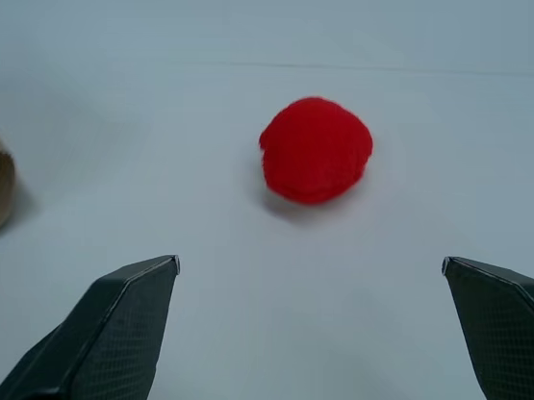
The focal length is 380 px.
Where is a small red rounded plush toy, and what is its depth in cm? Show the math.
Position in the image: (317, 149)
Endpoints: (267, 125), (358, 180)
Span in pixels = √((358 - 267)² + (180 - 125)²) = 106 px
Real span ≈ 5.9 cm
Depth = focal length × real span / span in pixels = 380 × 5.9 / 106 = 21.2 cm
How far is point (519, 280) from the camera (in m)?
0.074
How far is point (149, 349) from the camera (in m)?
0.080
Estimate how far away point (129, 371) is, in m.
0.069
